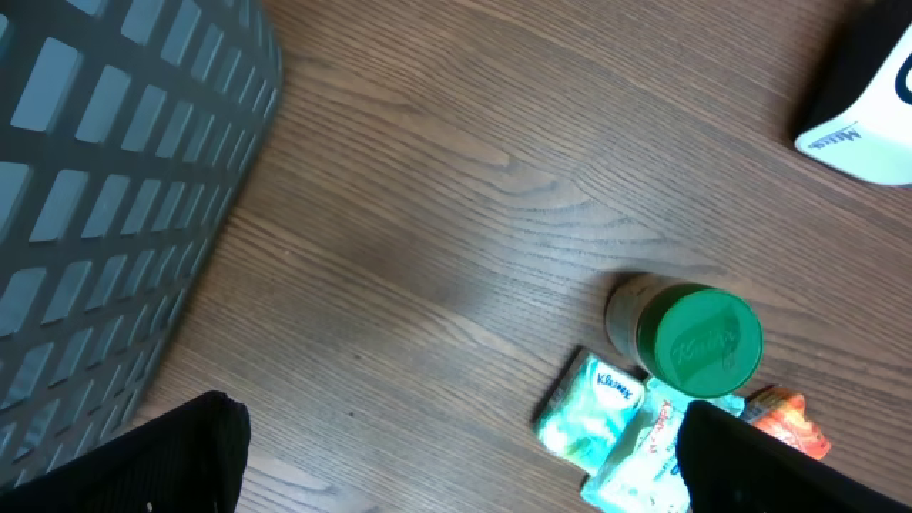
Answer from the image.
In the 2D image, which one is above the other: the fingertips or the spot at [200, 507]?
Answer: The fingertips appear above the spot at [200, 507] in the 2D image.
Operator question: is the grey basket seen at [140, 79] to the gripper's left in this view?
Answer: yes
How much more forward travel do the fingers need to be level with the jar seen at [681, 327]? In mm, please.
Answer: Roughly 151 mm.
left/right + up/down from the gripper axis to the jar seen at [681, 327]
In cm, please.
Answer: It's 13.0 cm to the right and 8.1 cm down.
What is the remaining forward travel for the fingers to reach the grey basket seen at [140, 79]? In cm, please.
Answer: 10.2 cm or so.
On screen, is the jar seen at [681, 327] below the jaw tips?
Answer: No.
